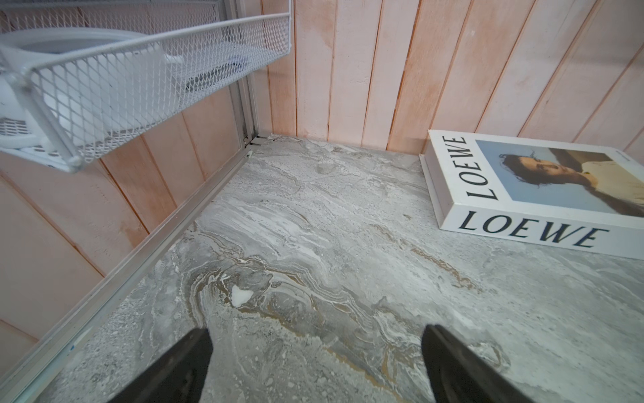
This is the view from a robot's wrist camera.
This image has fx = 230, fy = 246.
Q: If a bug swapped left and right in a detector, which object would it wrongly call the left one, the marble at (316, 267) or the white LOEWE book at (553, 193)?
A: The white LOEWE book
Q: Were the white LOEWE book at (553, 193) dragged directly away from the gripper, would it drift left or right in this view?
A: Right
